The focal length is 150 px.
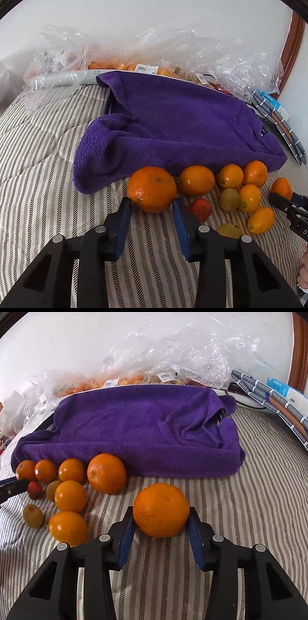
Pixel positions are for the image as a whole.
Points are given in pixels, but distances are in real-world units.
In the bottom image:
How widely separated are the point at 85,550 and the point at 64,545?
0.01 m

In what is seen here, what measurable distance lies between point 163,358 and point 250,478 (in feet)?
1.22

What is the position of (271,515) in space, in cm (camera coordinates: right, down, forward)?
(12.3, 5.1, 10.9)

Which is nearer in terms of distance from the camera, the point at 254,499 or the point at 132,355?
the point at 254,499

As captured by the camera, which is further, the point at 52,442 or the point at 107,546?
the point at 52,442

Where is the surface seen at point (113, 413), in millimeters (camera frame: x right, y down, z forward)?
(-77, -101, 259)

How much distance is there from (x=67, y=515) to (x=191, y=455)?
12.3 centimetres

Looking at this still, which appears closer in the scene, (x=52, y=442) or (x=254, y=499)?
(x=254, y=499)

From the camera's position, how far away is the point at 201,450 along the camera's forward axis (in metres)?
0.13

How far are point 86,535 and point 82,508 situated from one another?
2.9 centimetres

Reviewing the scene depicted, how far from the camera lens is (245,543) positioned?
0.10m

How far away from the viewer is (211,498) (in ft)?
0.43

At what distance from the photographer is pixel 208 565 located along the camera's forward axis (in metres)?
0.06

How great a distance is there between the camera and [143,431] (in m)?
0.21

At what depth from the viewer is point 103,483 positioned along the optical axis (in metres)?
0.13

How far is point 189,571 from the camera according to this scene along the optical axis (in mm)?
89

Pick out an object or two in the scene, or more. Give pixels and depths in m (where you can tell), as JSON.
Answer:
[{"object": "folded grey checked cloth", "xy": [301, 425]}, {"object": "big orange", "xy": [160, 513], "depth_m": 0.095}]

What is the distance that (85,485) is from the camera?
15.5 centimetres
